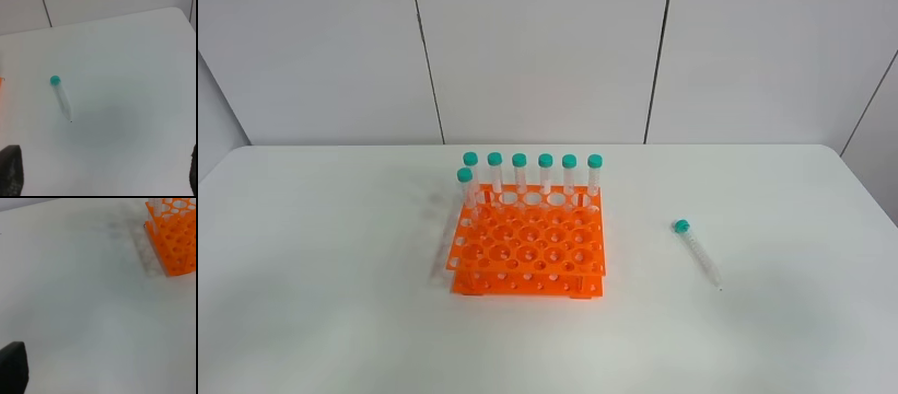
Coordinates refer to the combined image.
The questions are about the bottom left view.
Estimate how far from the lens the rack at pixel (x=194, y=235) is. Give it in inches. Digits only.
17.6
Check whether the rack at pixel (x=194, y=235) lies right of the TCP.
Yes
